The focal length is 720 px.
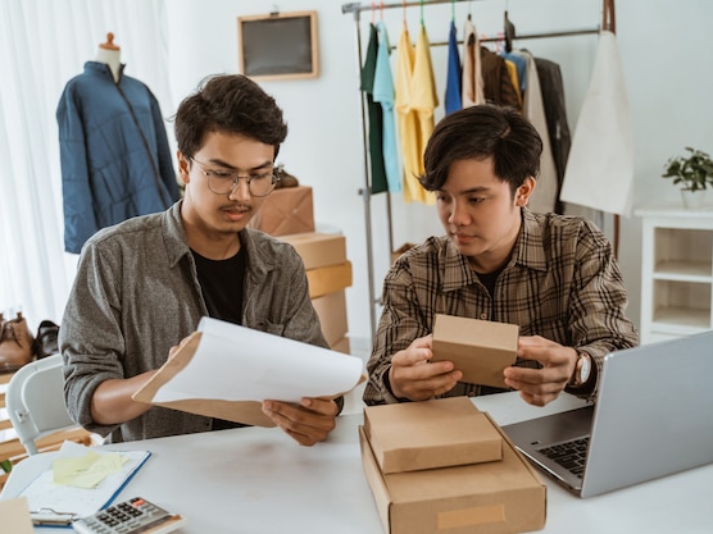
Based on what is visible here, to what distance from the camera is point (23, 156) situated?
2.82 metres

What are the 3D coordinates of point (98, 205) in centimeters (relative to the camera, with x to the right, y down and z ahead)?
(-99, -24, 273)

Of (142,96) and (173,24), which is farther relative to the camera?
(173,24)

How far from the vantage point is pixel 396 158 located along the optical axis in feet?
11.8

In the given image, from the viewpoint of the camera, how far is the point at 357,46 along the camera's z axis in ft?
12.2

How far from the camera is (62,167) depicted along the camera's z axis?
8.61ft

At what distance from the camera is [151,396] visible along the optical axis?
3.27ft

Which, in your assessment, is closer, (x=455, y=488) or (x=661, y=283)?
(x=455, y=488)

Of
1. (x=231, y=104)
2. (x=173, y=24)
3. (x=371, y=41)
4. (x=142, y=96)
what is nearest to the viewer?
(x=231, y=104)

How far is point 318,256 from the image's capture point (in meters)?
3.11

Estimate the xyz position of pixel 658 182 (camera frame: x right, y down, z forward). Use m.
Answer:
(1.43, -0.40, 3.44)

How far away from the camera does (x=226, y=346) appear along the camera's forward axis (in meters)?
0.90

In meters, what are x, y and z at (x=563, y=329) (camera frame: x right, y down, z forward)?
(0.45, 0.14, 1.59)

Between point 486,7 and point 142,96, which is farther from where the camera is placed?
point 486,7

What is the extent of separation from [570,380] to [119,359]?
872mm

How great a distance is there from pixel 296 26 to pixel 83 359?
3.03 m

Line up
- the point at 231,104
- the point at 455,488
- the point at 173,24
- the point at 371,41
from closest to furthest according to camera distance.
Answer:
the point at 455,488 < the point at 231,104 < the point at 371,41 < the point at 173,24

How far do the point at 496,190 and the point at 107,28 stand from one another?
2.51 meters

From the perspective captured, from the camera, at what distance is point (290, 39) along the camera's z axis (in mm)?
3992

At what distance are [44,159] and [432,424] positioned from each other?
94.4 inches

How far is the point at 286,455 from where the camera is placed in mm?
1226

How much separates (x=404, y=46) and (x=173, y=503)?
270 centimetres

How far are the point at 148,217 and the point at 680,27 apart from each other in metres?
2.77
